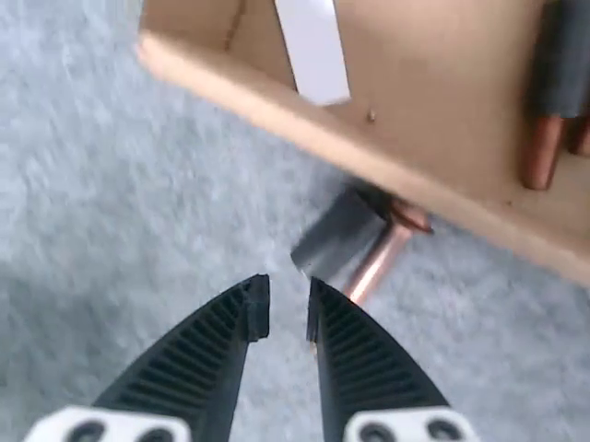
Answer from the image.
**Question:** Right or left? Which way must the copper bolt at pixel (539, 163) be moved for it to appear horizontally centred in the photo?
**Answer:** left

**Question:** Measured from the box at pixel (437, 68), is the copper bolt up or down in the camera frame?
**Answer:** down

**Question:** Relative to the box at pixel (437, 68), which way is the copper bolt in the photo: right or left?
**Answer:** right

